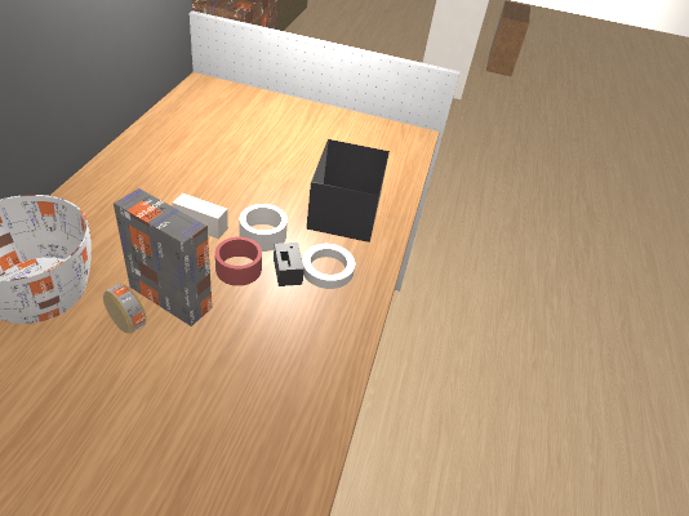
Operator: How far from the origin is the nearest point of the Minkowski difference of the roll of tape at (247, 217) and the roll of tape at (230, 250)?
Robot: About 1.9 centimeters.
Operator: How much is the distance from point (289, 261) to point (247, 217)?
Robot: About 16.1 centimeters.
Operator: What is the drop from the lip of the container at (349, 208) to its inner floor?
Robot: About 12.9 centimeters.
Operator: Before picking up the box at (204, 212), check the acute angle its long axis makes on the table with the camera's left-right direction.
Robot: About 21 degrees.
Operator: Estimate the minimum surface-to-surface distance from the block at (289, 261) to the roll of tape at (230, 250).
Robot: About 2.7 centimeters.
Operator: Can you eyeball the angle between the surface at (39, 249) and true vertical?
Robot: About 18 degrees.
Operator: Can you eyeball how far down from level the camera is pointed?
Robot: About 43 degrees.
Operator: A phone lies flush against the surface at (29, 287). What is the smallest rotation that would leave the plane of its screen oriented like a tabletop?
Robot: About 86 degrees.
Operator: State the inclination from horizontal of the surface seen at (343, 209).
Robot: About 90 degrees.
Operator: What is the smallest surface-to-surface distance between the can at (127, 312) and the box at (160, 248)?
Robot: About 4.0 centimeters.
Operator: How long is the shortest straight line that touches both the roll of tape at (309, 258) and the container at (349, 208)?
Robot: About 5.7 centimeters.
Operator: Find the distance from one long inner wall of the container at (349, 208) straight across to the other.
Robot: About 14.2 centimeters.
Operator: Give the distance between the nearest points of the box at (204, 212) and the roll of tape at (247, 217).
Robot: About 2.8 centimeters.
